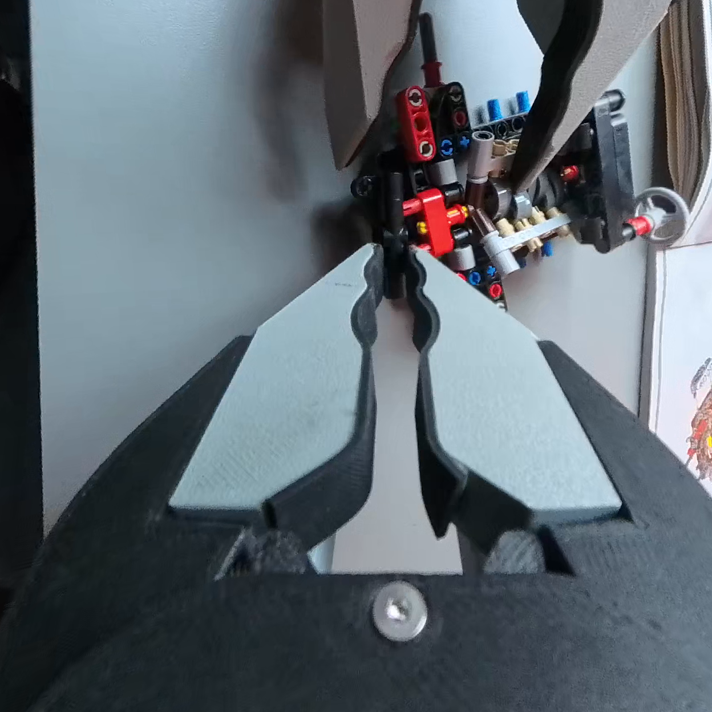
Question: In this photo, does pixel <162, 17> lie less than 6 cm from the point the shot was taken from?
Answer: No.

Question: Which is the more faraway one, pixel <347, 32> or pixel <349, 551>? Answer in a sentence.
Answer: That's pixel <349, 551>.

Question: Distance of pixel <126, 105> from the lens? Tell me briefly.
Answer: About 13.5 cm from the camera.

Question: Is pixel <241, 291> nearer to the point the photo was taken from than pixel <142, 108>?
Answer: No.

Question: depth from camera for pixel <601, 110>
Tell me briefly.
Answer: Maybe 14.0 cm.

